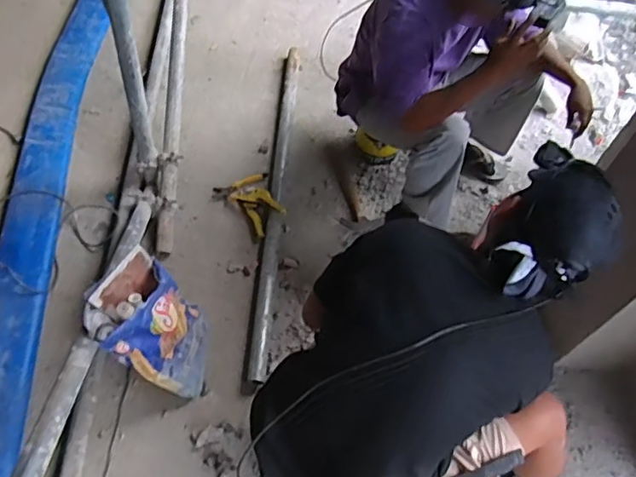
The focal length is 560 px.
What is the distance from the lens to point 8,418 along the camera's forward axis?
1345mm

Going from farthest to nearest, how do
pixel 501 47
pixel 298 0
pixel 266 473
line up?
pixel 298 0
pixel 501 47
pixel 266 473

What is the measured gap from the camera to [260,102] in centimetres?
211.5

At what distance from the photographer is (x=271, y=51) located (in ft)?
7.441

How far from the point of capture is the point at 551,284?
3.019ft

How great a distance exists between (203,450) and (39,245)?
0.766 metres

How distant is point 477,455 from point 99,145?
1.517 meters

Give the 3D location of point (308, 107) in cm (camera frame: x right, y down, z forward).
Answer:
(-3.6, -48.3, 206.4)

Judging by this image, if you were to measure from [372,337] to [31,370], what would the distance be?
3.210ft

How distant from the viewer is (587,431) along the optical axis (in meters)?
1.486

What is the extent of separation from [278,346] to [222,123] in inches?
34.60

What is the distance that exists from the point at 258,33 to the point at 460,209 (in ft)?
3.705

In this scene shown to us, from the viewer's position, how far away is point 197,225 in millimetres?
1754

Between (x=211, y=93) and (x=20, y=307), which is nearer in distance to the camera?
(x=20, y=307)

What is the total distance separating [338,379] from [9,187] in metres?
1.361

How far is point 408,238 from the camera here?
93.9 cm

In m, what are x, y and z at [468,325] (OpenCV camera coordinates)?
(0.246, 0.143, 0.913)

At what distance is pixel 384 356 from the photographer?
922 mm

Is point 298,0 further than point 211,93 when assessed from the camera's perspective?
Yes

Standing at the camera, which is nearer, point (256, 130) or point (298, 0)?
point (256, 130)

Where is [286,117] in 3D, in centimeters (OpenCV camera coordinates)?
(-11.5, -43.5, 201.6)

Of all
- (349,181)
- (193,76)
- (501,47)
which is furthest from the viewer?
(193,76)

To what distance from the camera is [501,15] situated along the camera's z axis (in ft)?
4.301
